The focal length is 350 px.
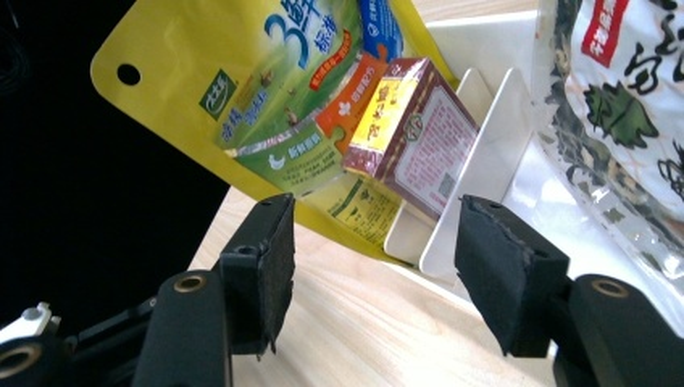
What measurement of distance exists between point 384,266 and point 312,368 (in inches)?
4.07

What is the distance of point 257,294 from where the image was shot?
0.07 m

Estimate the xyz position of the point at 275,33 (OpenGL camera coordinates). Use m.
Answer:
(-0.028, 0.067, -0.145)

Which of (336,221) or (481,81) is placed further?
(481,81)

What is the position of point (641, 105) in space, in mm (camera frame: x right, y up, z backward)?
(100, 29, -116)

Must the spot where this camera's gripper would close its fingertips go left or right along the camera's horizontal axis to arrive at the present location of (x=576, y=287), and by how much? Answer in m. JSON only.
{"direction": "right", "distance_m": 0.036}

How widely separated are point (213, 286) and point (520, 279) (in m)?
0.06

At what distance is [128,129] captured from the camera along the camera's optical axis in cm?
85.6

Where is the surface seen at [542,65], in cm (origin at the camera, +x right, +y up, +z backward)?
(9.4, 6.0, -16.3)

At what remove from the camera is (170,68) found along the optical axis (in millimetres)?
114

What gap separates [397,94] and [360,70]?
29 mm

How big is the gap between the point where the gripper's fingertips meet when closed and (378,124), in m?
0.05

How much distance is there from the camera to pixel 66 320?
898 mm

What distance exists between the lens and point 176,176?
0.96 m

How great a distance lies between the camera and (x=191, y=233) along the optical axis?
1025 mm

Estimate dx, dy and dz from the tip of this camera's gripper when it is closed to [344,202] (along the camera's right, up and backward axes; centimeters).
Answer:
(-0.7, 0.2, -6.6)

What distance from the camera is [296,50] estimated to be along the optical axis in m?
0.15

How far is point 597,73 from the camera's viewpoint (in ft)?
0.43

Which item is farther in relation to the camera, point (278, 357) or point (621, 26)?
point (278, 357)

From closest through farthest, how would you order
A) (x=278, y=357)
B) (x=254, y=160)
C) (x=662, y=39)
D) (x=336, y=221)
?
1. (x=662, y=39)
2. (x=254, y=160)
3. (x=336, y=221)
4. (x=278, y=357)

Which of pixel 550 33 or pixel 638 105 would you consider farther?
pixel 550 33

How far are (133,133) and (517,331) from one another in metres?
0.98

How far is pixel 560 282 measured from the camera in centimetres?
7.0

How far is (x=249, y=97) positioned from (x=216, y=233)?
350 mm

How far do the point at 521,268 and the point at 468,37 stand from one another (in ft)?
0.54

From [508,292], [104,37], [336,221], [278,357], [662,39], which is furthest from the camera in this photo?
[104,37]

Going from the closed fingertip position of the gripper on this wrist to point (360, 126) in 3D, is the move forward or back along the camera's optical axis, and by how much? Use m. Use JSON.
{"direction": "forward", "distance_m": 0.046}
